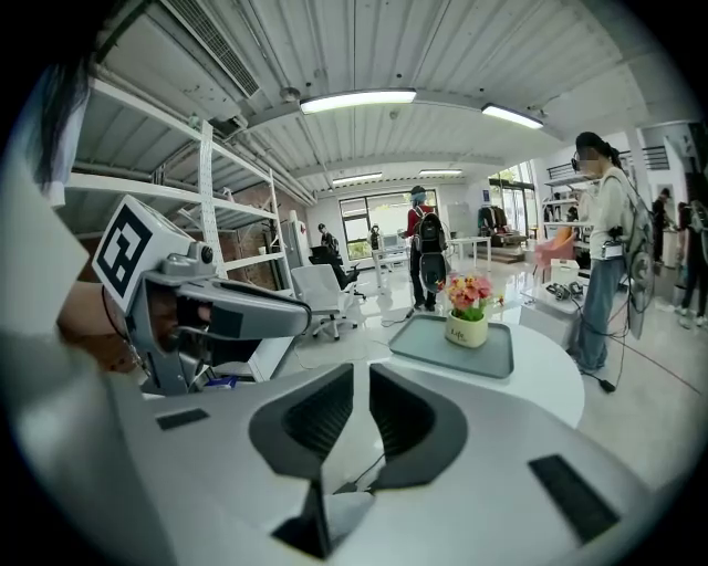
From the viewpoint of this shot, is the potted flower at (467, 311) under 0.7 meters away? True or false?
True

From the viewpoint of this shot, is the tray at (437, 339) under 0.2 meters away? True or false?
False

From the viewpoint of this shot, is pixel (261, 236) under 2 meters away? True or false?
False

From the viewpoint of this shot, is pixel (262, 324) under 0.051 meters away? True or false?
False

From the viewpoint of this shot, is pixel (459, 148) under 2 meters away? True or false?
False

